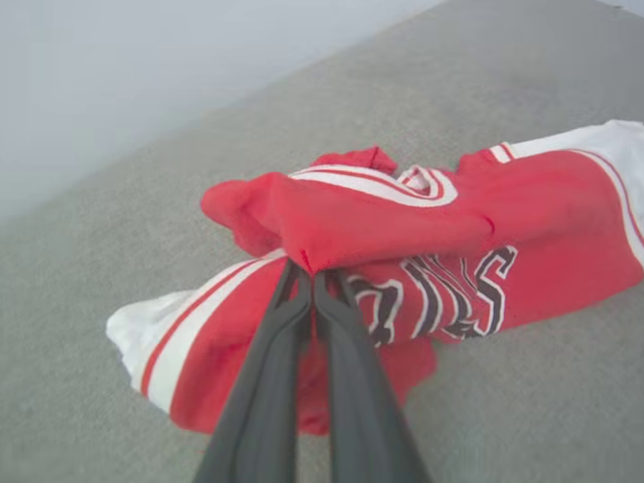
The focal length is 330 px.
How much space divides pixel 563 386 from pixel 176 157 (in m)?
0.371

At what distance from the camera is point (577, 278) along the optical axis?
0.661ft

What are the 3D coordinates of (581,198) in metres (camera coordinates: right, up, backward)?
(0.154, 0.025, -0.187)

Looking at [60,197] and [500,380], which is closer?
[500,380]

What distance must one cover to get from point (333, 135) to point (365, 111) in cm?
4.6

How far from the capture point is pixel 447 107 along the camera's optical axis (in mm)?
312

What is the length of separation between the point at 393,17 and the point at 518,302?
634mm

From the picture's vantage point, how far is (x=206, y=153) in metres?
0.328

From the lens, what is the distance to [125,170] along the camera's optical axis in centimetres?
34.1

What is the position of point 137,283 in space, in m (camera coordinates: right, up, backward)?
(-0.141, -0.032, -0.252)

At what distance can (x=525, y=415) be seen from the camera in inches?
7.24

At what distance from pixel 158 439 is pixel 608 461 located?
0.842 ft

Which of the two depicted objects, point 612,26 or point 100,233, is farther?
point 612,26

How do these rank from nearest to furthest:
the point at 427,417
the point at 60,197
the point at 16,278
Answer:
the point at 427,417, the point at 16,278, the point at 60,197

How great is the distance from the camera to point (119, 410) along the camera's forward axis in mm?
205

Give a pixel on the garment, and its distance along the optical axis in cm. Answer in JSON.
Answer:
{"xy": [506, 214], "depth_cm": 17.4}

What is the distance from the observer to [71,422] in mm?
205

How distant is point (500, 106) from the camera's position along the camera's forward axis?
0.304 metres
